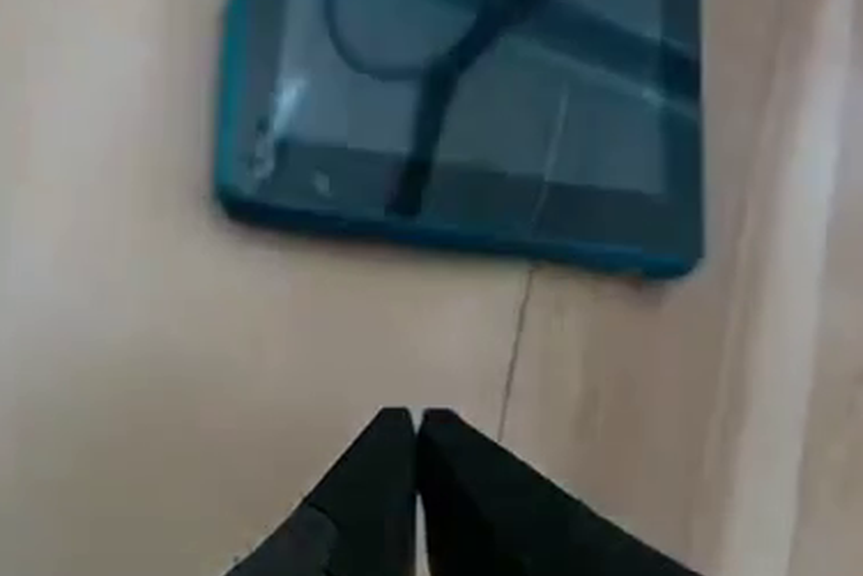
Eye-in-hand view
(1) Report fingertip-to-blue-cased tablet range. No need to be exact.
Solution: about 3 inches
